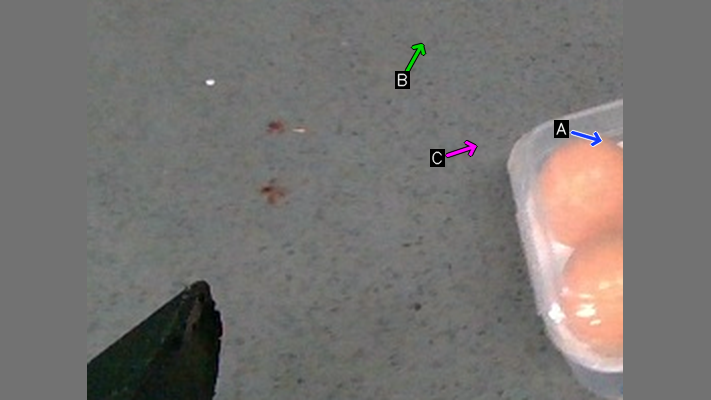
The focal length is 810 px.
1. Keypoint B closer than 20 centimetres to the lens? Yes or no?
no
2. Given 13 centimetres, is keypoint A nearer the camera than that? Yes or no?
no
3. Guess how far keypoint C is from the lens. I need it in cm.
It's about 39.7 centimetres away.
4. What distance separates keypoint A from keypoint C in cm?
Roughly 10.7 centimetres.
